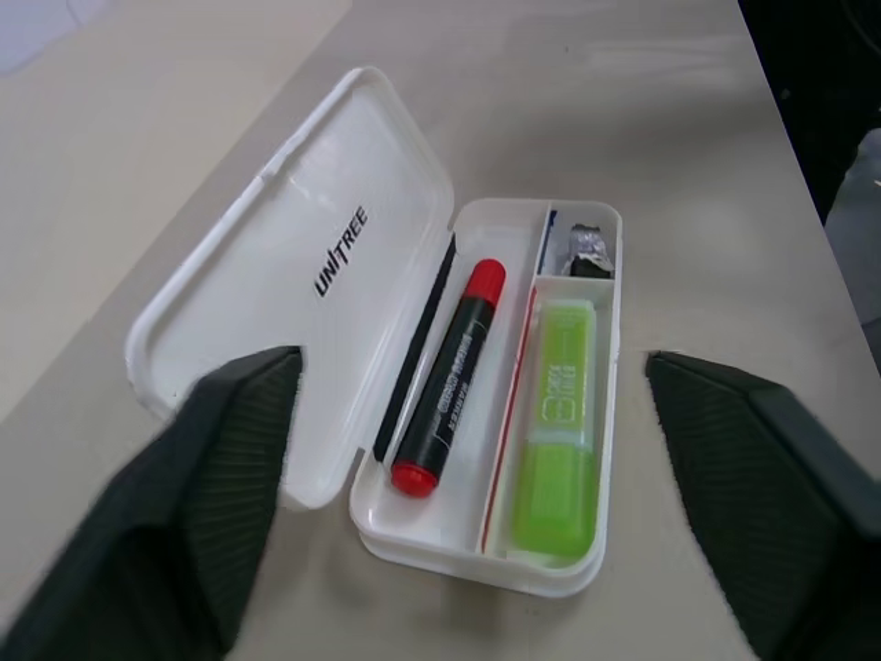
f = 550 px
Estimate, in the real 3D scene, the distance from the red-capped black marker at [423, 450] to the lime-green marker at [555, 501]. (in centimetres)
Straight line: 5.4 centimetres.

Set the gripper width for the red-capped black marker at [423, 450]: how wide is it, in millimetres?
About 17 millimetres, judging by the image.

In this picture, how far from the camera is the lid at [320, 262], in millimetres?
It's roughly 202 millimetres from the lens.

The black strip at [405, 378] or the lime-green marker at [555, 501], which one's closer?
It looks like the lime-green marker is nearer.

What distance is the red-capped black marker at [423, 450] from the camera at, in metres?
Close to 0.214 metres.

